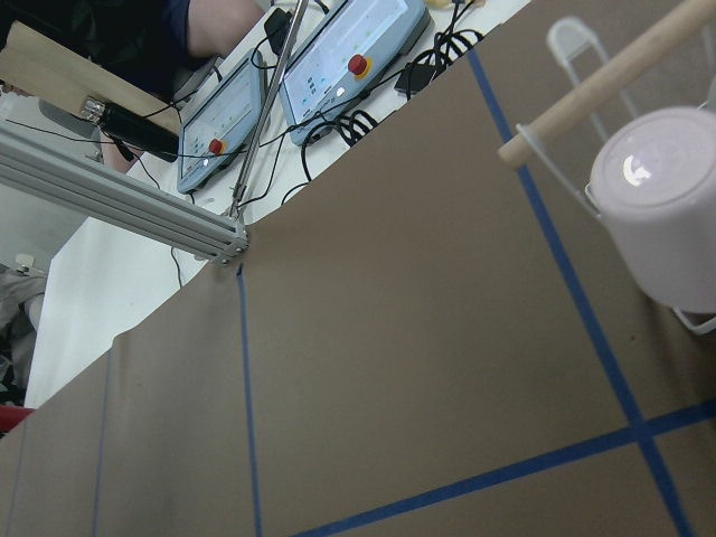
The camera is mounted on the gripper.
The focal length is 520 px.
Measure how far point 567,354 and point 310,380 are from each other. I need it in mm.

277

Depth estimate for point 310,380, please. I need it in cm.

55.4

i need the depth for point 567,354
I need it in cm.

37.6

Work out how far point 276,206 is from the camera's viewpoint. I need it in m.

0.905

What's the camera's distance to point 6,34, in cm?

109.3

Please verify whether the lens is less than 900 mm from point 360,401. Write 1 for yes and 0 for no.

1

